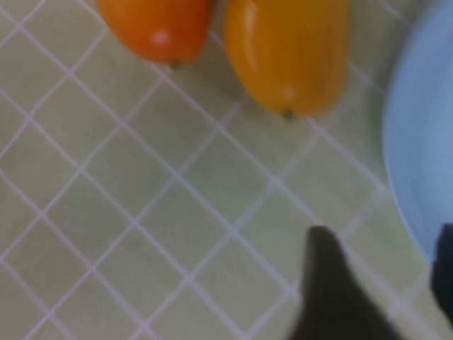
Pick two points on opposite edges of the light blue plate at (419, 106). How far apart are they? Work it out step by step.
Real span ≈ 12.9 cm
Edge pixels: (417, 25), (417, 244)
Span in the image = 244 - 25 = 219 px
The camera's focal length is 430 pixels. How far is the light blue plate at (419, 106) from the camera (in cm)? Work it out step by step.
Distance = focal length · real span / span in the image = 430 · 12.9 / 219 = 25.3 cm
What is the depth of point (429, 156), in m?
0.26
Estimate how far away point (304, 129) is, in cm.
27.0
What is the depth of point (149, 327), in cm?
28.4
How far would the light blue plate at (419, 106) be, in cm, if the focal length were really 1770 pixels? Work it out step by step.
Distance = focal length · real span / span in the image = 1770 · 12.9 / 219 = 104.3 cm
